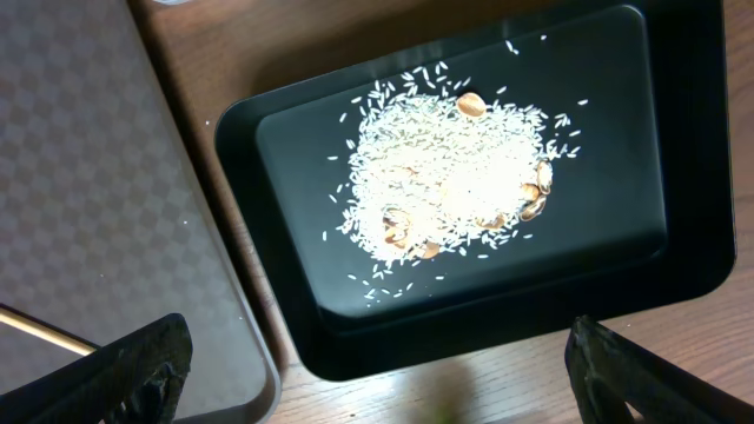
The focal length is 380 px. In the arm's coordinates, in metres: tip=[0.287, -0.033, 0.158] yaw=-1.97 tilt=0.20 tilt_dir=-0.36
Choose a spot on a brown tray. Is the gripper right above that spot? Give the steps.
Brown tray: pixel (113, 253)
Spot straight below the gripper: (377, 206)
Offset right in the picture ~ -0.187 m
Offset up in the picture ~ -0.037 m
Picture right, in the arm's axes = (cos(yaw), sin(yaw)) = (cos(-1.97), sin(-1.97)) = (-0.389, -0.921)
Picture up, in the arm's axes = (-sin(yaw), cos(yaw)) = (0.921, -0.389)
Move = offset right * picture right + offset up * picture up = -0.187 * (-0.389, -0.921) + (-0.037) * (0.921, -0.389) = (0.039, 0.187) m
Target = tip + move = (0.287, -0.033) + (0.039, 0.187) = (0.326, 0.154) m
Length of the move = sqrt(0.039**2 + 0.187**2) = 0.191 m
Lined up (within 0.02 m)? 0.191 >= 0.02, so no
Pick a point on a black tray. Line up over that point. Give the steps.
Black tray: pixel (629, 251)
Spot straight below the gripper: (377, 206)
Offset right in the picture ~ 0.174 m
Offset up in the picture ~ -0.030 m
Picture right, in the arm's axes = (cos(yaw), sin(yaw)) = (cos(-1.97), sin(-1.97)) = (-0.389, -0.921)
Picture up, in the arm's axes = (-sin(yaw), cos(yaw)) = (0.921, -0.389)
Move = offset right * picture right + offset up * picture up = 0.174 * (-0.389, -0.921) + (-0.030) * (0.921, -0.389) = (-0.095, -0.149) m
Target = tip + move = (0.287, -0.033) + (-0.095, -0.149) = (0.192, -0.182) m
Length of the move = sqrt((-0.095)**2 + (-0.149)**2) = 0.177 m
Lined up already (within 0.02 m)? 0.177 >= 0.02, so no
